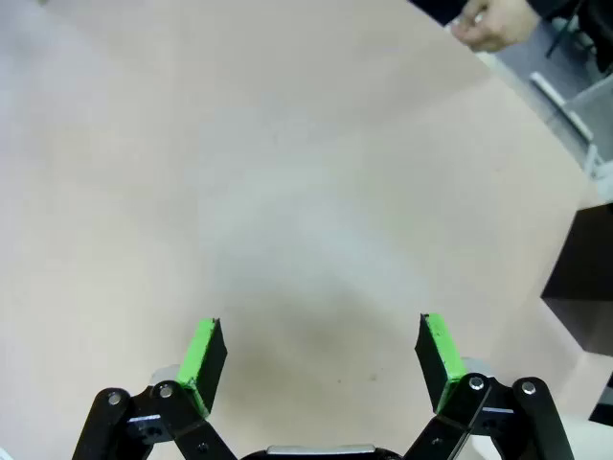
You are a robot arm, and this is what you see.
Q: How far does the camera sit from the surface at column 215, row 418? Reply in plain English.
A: I'd estimate 23.3 centimeters.
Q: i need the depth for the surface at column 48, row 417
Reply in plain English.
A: I'd say 21.2 centimeters.
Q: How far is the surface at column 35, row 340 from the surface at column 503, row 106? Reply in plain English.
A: They're about 47.4 centimeters apart.
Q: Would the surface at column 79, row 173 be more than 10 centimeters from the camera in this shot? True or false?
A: true
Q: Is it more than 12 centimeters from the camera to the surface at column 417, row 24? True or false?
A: true
